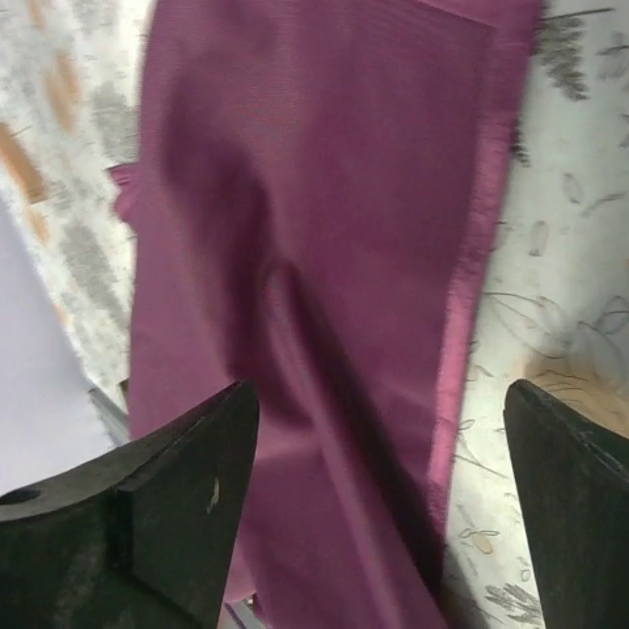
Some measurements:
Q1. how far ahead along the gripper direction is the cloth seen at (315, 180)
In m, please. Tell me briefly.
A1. 0.070 m along the approach axis.

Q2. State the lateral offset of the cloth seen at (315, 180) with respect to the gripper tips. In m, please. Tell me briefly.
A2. 0.021 m left or so.

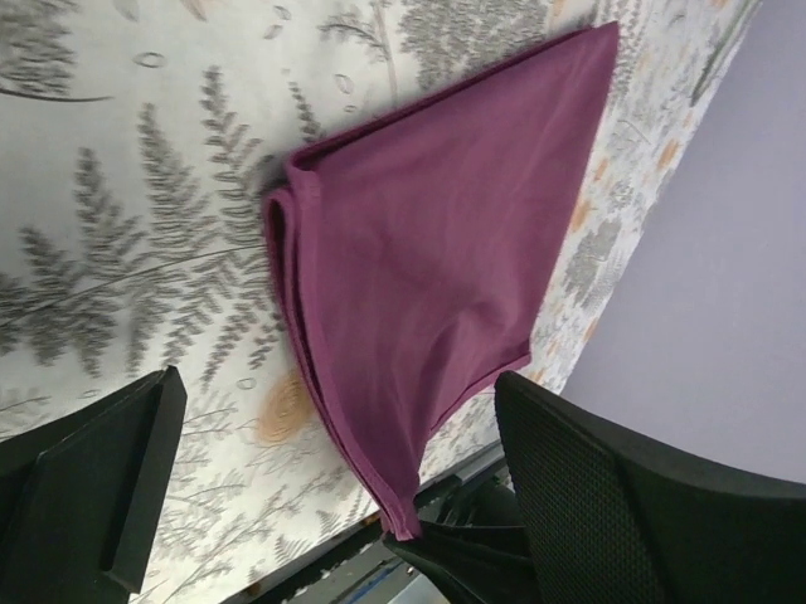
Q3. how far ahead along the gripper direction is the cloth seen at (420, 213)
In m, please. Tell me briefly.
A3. 0.097 m along the approach axis.

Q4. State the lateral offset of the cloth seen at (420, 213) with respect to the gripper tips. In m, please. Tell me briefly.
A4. 0.035 m right or so.

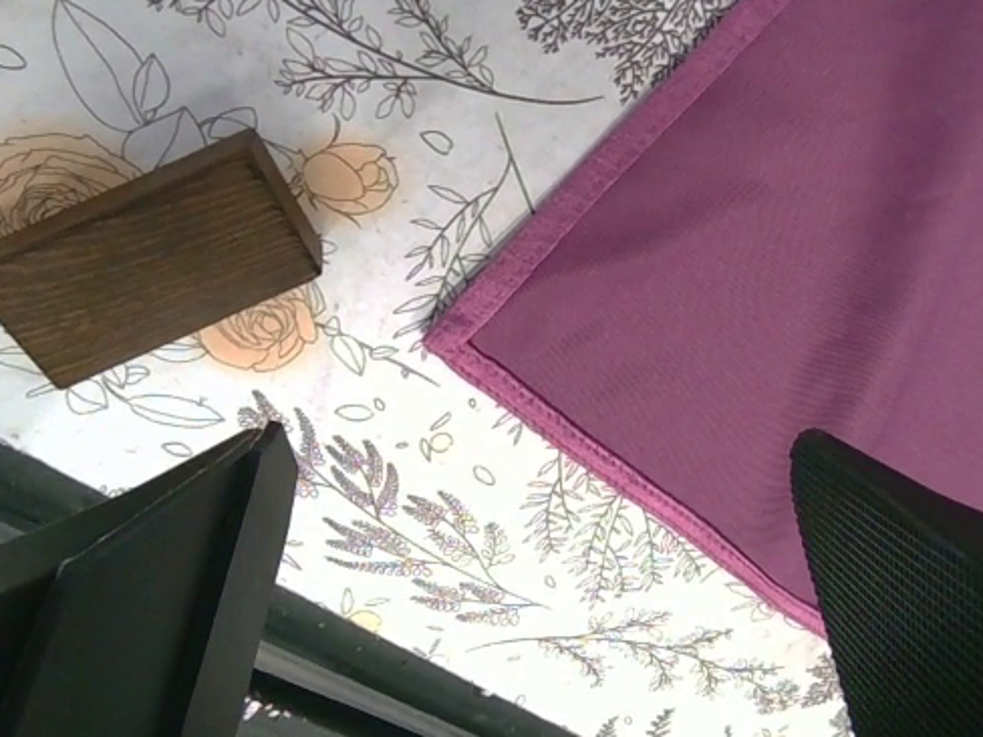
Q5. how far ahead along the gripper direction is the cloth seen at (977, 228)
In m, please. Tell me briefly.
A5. 0.077 m along the approach axis.

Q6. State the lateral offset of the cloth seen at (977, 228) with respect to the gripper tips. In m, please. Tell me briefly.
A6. 0.112 m right or so.

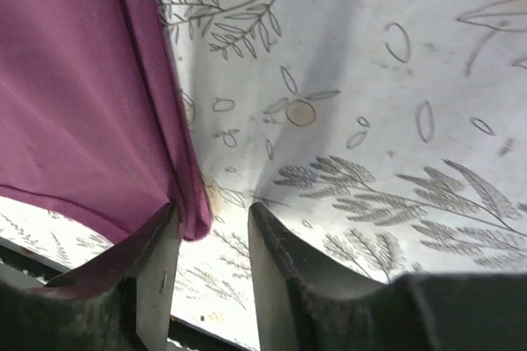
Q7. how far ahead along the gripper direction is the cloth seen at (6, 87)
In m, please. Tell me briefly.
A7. 0.045 m along the approach axis.

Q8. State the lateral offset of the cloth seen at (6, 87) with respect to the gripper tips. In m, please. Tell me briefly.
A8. 0.087 m left or so.

